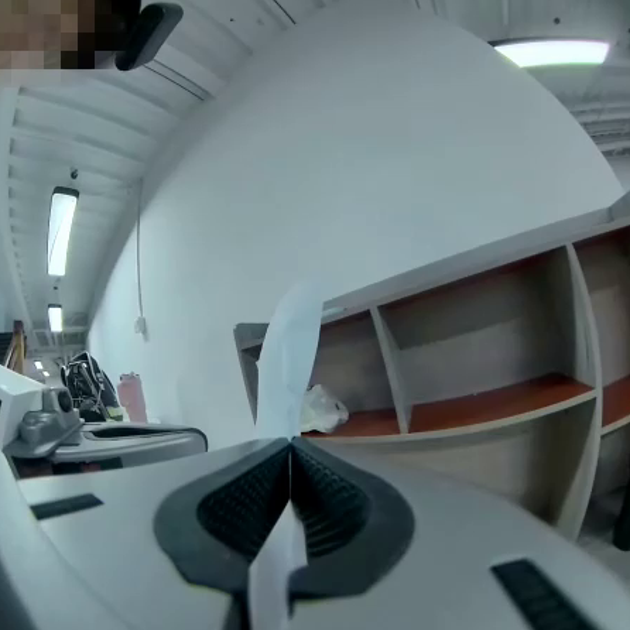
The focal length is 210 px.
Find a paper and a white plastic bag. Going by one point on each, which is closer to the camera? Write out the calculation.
Paper: at (280, 348), depth ~ 13.1 cm
White plastic bag: at (324, 413), depth ~ 38.9 cm
Compare the depths: 13.1 < 38.9
Closer: paper
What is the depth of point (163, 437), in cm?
13.0
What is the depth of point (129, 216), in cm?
140.2
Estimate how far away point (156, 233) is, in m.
1.04
